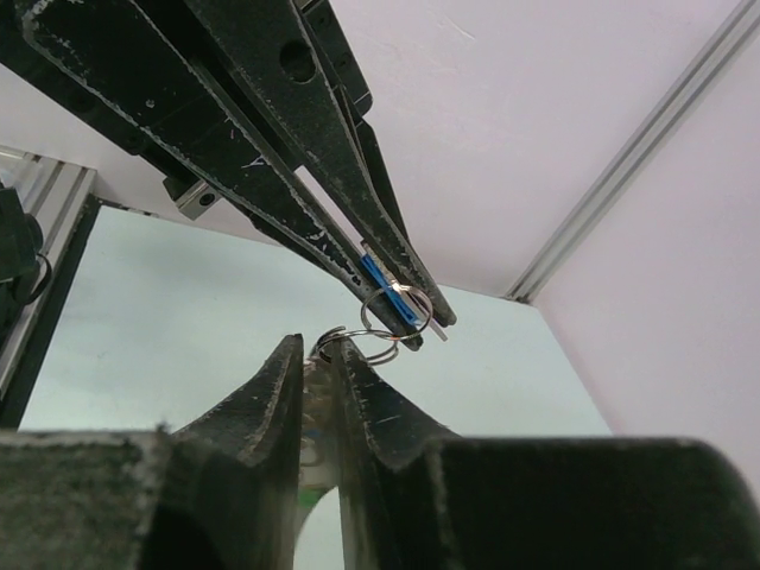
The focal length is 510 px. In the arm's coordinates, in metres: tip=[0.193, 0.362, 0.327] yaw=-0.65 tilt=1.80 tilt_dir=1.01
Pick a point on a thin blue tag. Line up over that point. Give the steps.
Thin blue tag: at (404, 309)
Going straight down, the gripper lands at: (317, 345)
Gap right in the picture ≈ 0.015 m
Gap up in the picture ≈ -0.004 m
Picture right, in the arm's axes = (cos(yaw), sin(yaw)) = (cos(-0.65), sin(-0.65)) = (0.796, -0.605)
Picture up, in the arm's axes = (-sin(yaw), cos(yaw)) = (0.605, 0.796)
Move = gap right × picture right + gap up × picture up = 0.015 × (0.796, -0.605) + (-0.004) × (0.605, 0.796) = (0.010, -0.012) m
Goal = tip + move = (0.193, 0.362) + (0.010, -0.012) = (0.203, 0.350) m
Length of the move = √(0.010² + (-0.012)²) = 0.016 m
Lined up before the move (within 0.02 m)? 0.016 < 0.02, so yes
